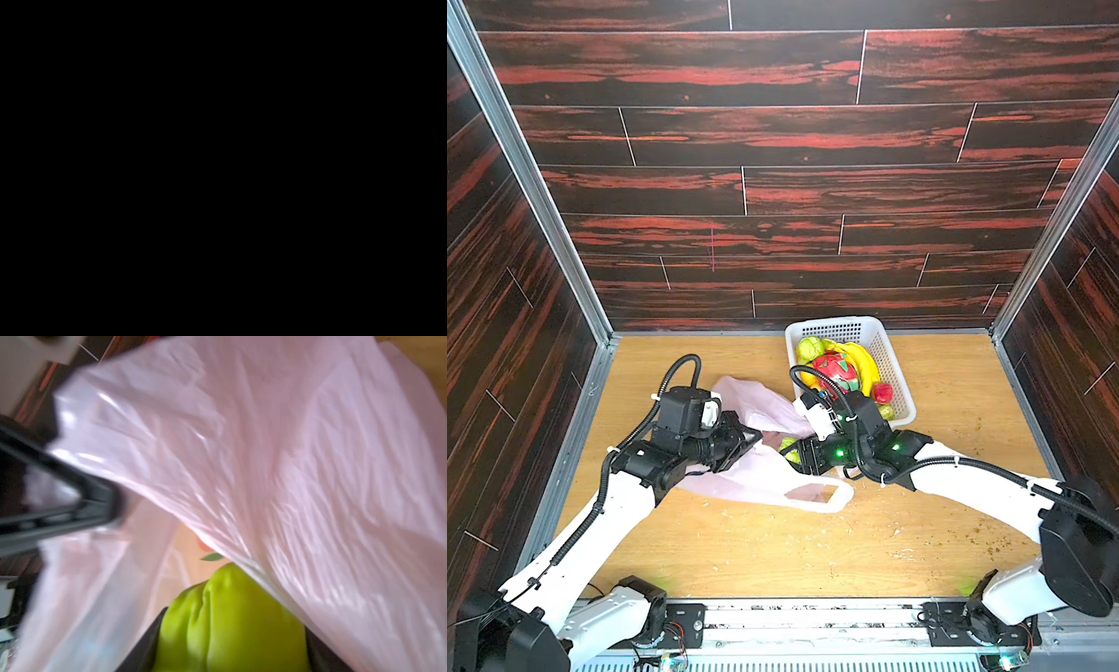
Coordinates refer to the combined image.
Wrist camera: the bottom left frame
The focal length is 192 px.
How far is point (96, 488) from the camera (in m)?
0.076
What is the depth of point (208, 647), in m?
0.064
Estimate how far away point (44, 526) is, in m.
0.079
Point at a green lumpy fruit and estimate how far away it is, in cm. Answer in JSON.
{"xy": [232, 633], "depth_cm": 6.4}
